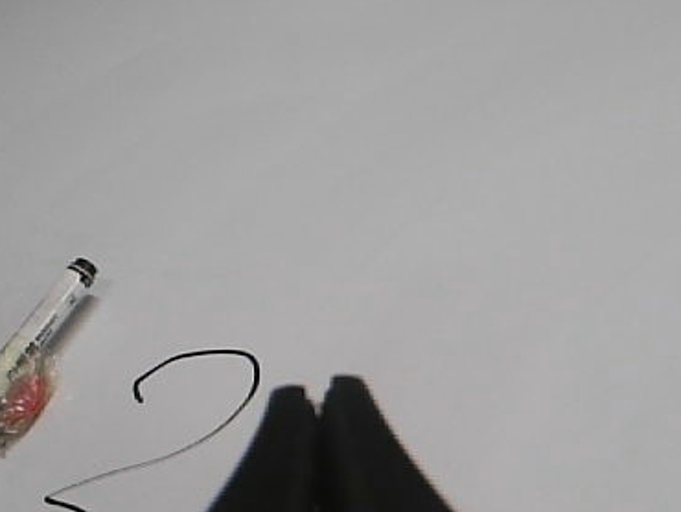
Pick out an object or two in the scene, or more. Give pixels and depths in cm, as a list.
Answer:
- whiteboard [554, 115]: 44.6 cm

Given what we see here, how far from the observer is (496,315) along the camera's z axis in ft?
1.28

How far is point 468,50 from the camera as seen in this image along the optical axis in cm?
50.1

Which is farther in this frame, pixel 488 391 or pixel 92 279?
pixel 92 279

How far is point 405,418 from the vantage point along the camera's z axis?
0.38 m

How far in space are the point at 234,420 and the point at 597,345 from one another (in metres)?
0.16

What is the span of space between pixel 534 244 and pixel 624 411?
0.09m

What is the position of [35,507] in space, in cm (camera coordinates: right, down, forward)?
(-13.9, 11.4, 41.8)

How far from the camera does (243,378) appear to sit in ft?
1.38

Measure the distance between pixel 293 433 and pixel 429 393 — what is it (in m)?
0.29

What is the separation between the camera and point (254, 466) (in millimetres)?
92

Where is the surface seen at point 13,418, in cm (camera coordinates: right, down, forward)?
(-15.9, 7.9, 44.4)

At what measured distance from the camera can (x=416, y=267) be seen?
0.42 m

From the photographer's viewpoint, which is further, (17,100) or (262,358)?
(17,100)

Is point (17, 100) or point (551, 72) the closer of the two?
point (551, 72)

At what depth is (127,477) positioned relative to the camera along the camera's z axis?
0.41m

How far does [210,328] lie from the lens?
0.45 metres

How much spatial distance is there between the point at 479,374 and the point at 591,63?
183 mm
